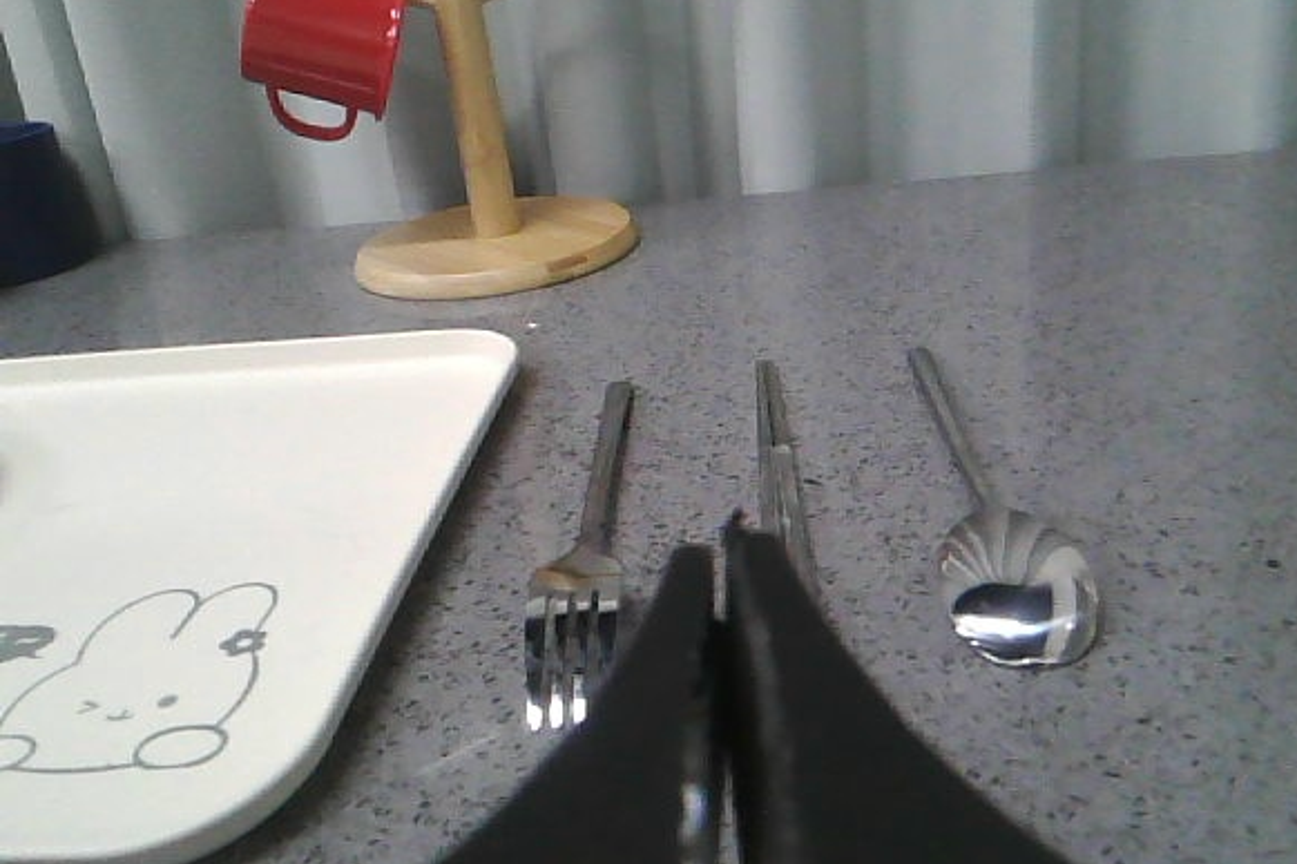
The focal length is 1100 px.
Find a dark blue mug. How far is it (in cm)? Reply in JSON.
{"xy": [47, 213], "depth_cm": 62.4}
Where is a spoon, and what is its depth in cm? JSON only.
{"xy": [1019, 590], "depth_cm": 27.0}
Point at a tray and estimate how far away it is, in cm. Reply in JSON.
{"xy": [219, 512], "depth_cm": 35.4}
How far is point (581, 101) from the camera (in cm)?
65.2
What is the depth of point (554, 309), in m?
0.507
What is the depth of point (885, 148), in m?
0.666
